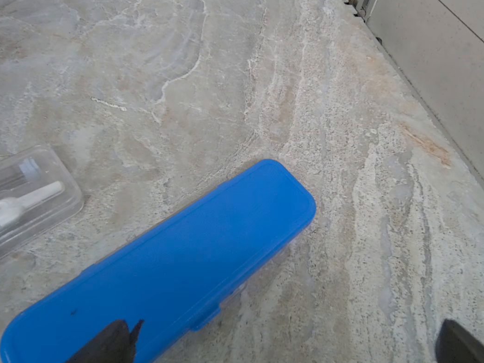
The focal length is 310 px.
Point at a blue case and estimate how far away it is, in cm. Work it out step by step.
Location: (167, 279)
Endpoints: (128, 244), (187, 330)
Apparent size = √((187 - 128)² + (330 - 244)²) = 104 px
Real size ≈ 5.0 cm
Distance = focal length × real size / apparent size = 310 × 5.0 / 104 = 14.9 cm
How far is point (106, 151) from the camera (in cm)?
20.8
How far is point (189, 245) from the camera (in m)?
0.165
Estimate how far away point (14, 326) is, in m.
0.129
